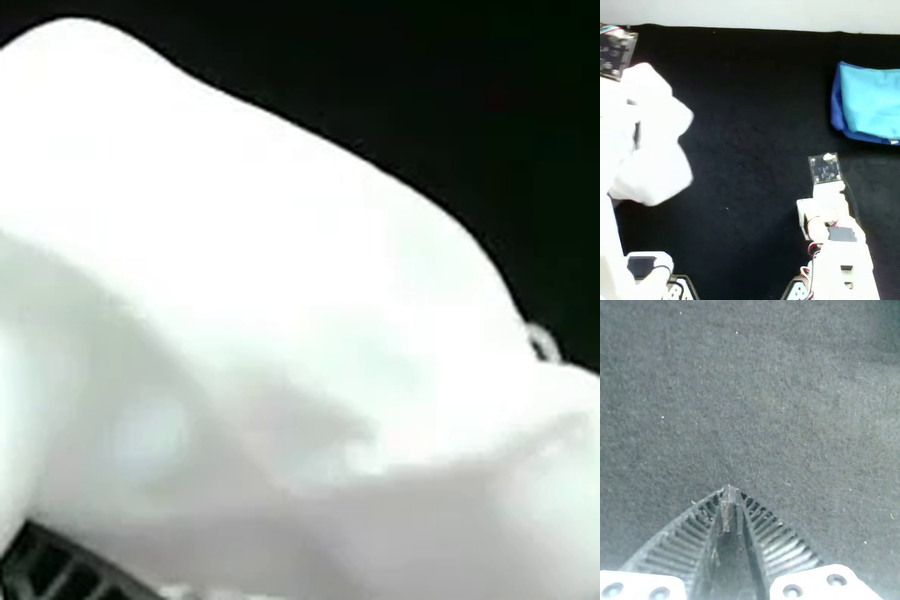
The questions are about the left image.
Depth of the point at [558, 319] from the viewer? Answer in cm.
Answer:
approx. 43.3 centimetres
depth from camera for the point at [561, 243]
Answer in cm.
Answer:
approx. 44.8 centimetres
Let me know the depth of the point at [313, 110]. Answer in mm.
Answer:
approx. 502 millimetres
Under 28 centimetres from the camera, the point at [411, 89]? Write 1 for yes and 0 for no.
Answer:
0
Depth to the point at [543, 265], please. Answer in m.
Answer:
approx. 0.445 metres
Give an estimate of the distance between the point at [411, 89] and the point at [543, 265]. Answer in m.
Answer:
approx. 0.092 metres
